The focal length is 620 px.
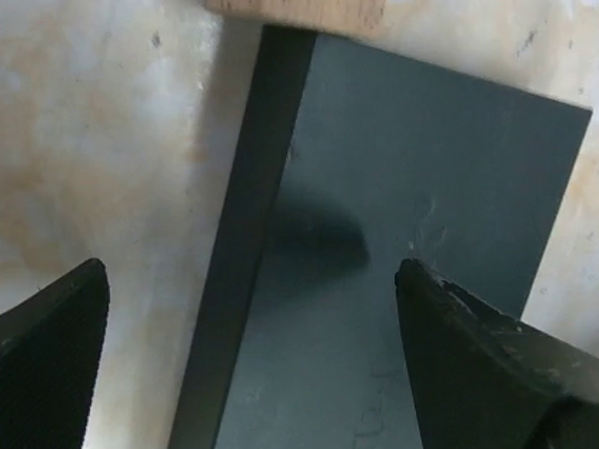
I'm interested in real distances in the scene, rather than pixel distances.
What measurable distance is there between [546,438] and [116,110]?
0.109m

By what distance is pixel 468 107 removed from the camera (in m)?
0.160

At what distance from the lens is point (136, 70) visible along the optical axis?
0.140 m

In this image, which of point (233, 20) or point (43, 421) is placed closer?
point (43, 421)

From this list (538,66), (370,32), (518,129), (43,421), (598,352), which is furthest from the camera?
(598,352)

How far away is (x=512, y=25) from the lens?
0.193 m

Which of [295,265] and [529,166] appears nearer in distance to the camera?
[295,265]

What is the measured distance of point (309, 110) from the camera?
0.137 metres

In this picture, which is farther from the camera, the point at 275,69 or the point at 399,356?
the point at 399,356

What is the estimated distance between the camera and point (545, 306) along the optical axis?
0.819 feet

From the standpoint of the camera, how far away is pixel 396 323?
0.172 meters

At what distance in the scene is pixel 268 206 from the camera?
0.466 ft

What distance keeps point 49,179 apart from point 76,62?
0.028m

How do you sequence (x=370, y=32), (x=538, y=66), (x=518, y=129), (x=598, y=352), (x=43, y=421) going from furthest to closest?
(x=598, y=352), (x=538, y=66), (x=518, y=129), (x=370, y=32), (x=43, y=421)

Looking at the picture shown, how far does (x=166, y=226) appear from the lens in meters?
0.157

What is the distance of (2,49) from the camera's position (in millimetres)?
124

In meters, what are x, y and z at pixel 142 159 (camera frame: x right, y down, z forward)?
(-0.038, -0.016, 0.148)

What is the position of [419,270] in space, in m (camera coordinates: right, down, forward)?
(0.026, 0.010, 0.138)

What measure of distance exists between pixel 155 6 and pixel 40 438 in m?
0.093

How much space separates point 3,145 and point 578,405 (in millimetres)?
119

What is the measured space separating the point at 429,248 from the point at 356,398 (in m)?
0.046

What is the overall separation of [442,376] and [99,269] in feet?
0.248

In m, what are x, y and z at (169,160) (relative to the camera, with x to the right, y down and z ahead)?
(-0.032, -0.016, 0.151)
